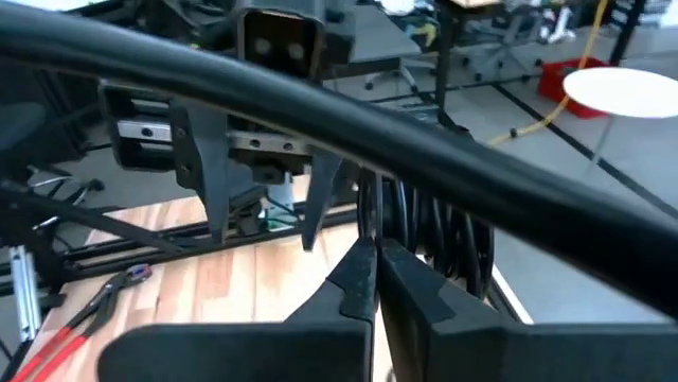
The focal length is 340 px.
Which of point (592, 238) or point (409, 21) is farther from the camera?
point (409, 21)

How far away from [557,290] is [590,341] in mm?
1634

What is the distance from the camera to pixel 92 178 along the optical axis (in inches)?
83.47

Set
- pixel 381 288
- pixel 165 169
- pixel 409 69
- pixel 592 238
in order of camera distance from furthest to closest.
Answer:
pixel 409 69
pixel 165 169
pixel 381 288
pixel 592 238

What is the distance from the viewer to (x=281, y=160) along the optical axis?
22.4 cm

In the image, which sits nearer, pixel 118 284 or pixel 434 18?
pixel 118 284

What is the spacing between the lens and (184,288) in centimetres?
59.7

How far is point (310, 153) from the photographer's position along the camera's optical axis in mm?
216

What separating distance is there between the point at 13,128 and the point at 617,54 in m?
3.64

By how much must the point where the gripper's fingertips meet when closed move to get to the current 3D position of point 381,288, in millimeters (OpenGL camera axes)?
(-1, -7, 18)

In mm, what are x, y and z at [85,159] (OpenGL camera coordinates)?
(-1863, 229, -2425)

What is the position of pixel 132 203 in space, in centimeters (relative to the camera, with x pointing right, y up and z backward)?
(-124.3, -6.7, -198.6)

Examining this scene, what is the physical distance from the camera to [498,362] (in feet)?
0.12

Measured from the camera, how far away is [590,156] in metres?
2.02

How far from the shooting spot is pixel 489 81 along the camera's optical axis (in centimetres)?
292.8

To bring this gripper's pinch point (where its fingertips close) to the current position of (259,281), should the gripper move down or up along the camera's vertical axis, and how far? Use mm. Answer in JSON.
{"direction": "down", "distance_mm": 138}

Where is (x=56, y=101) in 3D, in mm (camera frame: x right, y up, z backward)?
(-1901, 593, -2228)

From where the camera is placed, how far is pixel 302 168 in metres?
0.23

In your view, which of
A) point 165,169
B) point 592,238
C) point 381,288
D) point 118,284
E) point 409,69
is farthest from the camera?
point 409,69

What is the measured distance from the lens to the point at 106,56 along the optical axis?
0.05m

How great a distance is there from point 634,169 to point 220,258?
88.43 inches

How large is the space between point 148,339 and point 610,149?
260.8cm

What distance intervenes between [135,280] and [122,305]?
0.148 ft

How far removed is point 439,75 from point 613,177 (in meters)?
1.22

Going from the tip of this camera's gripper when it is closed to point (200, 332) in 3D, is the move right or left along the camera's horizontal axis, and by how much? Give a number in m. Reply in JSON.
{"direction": "left", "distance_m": 0.025}

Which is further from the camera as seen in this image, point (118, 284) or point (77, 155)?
point (77, 155)

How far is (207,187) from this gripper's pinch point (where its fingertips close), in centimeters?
9.0
